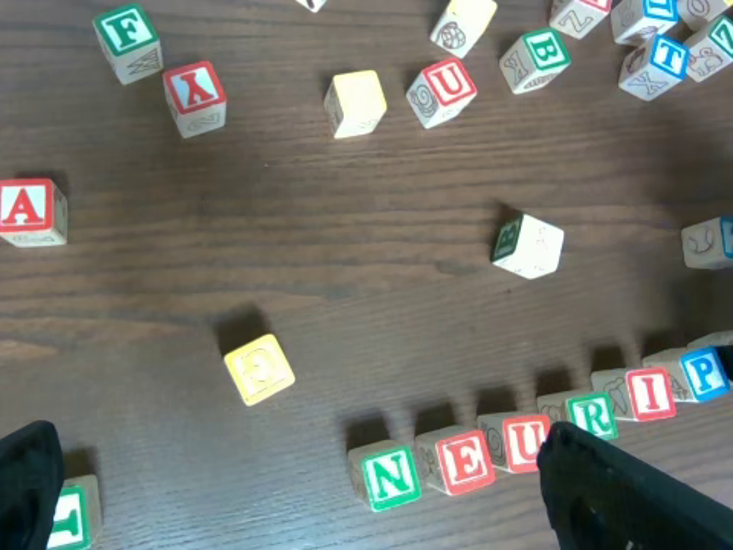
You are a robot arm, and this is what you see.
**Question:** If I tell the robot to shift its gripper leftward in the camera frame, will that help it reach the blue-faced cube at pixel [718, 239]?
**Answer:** no

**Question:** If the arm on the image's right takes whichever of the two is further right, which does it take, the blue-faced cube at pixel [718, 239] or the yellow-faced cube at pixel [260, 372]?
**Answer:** the blue-faced cube

